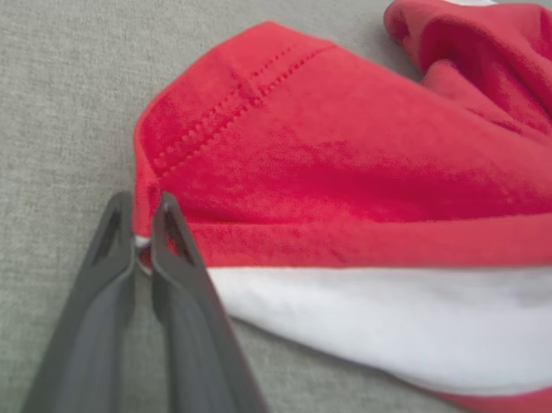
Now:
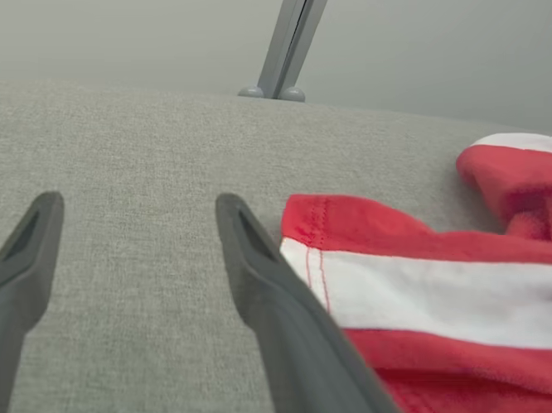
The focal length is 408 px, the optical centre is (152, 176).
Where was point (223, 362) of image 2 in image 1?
[94, 135]
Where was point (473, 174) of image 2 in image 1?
[401, 14]
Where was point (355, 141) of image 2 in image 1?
out of view
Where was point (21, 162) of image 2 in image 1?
out of view
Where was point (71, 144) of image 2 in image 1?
out of view
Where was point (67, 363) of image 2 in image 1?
out of view
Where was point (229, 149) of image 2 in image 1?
out of view
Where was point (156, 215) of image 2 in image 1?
out of view
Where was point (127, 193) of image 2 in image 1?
out of view
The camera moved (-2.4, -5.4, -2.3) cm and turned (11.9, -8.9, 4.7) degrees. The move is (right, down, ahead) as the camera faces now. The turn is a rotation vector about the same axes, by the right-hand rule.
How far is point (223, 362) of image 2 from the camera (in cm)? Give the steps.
In image 1: (94, 135)
Lens distortion: small
With the camera's turn undone = (94, 135) rotated by (-11.9, 8.9, -4.7) degrees = (158, 222)
Shift in y = 222 − 362 = -140 px
Pixels from centre = 222 − 176 = 46 px
Depth = (focal length × move down − pixels from centre × move ahead) / shift = (408 × (-5.4) − 46 × (-2.3)) / (-140) = (-2203.2 − (-105.8)) / (-140) = -2097.4 / (-140) = 15.0 cm
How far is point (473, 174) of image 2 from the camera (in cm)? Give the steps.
In image 1: (401, 14)
Lens distortion: too large to triangulate
Estimated depth ≈ 23.1 cm
